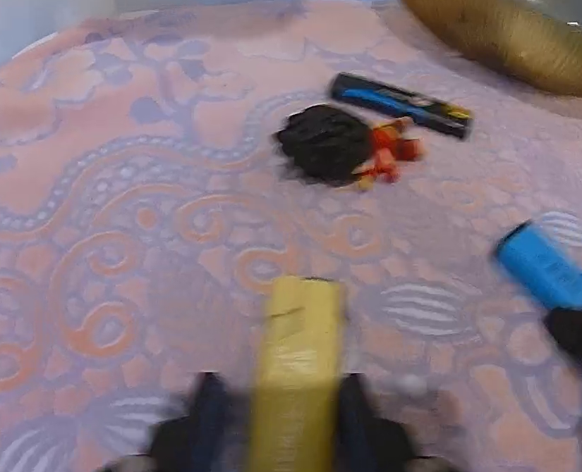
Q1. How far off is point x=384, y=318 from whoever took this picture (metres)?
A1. approx. 0.142 m

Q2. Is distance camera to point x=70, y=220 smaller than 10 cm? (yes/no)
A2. no

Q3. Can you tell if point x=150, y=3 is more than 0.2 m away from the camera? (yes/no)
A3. yes

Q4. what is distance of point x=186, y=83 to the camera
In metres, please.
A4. approx. 0.231 m

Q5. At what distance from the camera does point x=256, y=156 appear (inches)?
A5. approx. 7.7 in

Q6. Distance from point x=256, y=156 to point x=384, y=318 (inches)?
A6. approx. 3.8 in

